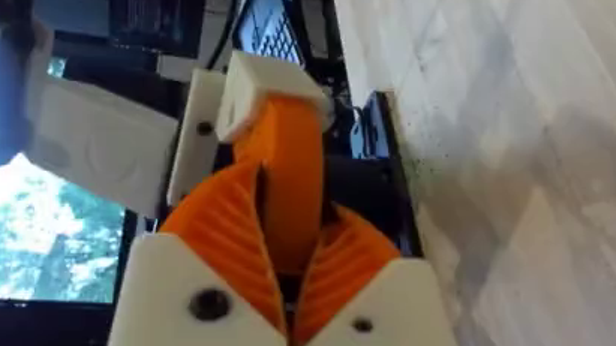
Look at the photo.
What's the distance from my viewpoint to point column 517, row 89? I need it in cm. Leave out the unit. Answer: 32.6
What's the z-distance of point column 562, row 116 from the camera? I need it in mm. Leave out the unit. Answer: 289
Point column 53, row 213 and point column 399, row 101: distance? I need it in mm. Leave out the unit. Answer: 2557
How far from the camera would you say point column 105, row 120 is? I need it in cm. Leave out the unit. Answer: 29.0
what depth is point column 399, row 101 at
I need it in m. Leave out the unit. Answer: 0.482
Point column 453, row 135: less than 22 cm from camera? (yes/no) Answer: no
